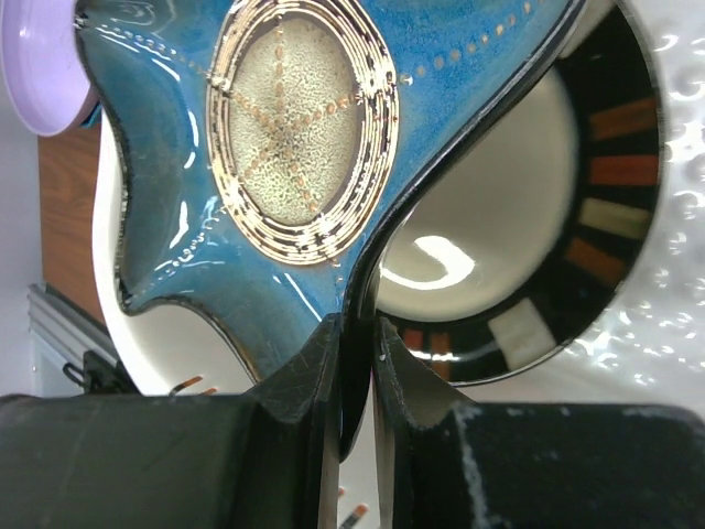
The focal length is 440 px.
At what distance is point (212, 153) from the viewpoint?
0.190 meters

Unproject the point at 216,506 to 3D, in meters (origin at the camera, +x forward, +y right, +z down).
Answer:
(0.033, -0.011, 0.018)

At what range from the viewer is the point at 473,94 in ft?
0.336

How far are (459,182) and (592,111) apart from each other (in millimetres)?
67

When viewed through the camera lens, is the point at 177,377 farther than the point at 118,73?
Yes

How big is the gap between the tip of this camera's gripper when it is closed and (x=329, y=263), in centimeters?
2.3

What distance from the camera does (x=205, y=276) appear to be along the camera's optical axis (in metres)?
0.187

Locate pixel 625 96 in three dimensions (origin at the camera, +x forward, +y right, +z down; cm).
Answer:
(16.2, 10.0, -6.6)

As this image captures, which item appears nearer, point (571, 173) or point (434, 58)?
point (434, 58)

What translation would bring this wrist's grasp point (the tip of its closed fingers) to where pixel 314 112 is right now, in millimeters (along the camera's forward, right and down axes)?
(1, -15, -73)

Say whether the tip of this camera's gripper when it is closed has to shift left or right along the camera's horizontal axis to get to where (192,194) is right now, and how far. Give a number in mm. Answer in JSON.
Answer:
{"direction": "left", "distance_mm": 76}

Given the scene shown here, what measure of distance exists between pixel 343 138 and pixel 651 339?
0.188 m

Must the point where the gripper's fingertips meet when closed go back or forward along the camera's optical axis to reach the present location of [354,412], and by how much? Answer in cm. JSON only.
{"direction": "back", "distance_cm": 3.0}

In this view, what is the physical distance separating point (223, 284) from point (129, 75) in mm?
103

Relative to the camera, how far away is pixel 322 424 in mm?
75

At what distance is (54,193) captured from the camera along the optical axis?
58.5 centimetres

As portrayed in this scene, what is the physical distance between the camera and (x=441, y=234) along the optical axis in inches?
9.03

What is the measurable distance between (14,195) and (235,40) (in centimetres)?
63.7

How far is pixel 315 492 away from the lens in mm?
67

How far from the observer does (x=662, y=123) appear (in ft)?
0.506

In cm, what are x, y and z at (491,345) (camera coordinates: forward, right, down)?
(21.2, 6.4, 3.6)

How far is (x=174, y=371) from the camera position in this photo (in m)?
0.222

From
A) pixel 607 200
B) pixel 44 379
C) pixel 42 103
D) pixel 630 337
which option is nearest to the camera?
pixel 607 200

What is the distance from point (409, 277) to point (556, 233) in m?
0.082

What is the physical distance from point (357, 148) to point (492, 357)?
0.413 ft

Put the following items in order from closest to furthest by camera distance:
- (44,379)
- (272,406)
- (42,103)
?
(272,406), (42,103), (44,379)

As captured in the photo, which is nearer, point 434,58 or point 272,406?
point 272,406
